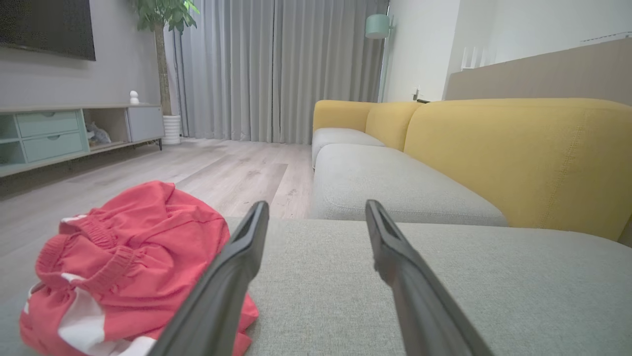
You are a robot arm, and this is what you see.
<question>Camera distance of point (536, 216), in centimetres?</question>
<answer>The camera is 67.3 centimetres from point (536, 216).</answer>
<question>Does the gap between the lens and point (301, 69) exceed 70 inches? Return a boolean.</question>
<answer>True</answer>
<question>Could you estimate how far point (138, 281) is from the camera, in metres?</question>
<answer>The camera is 0.217 metres from point (138, 281).</answer>
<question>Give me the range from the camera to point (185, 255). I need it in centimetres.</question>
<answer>I'd estimate 25.7 centimetres.</answer>
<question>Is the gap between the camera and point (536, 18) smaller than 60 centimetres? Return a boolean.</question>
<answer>False</answer>
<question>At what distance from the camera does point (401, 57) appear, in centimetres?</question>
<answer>Roughly 267.8 centimetres.</answer>
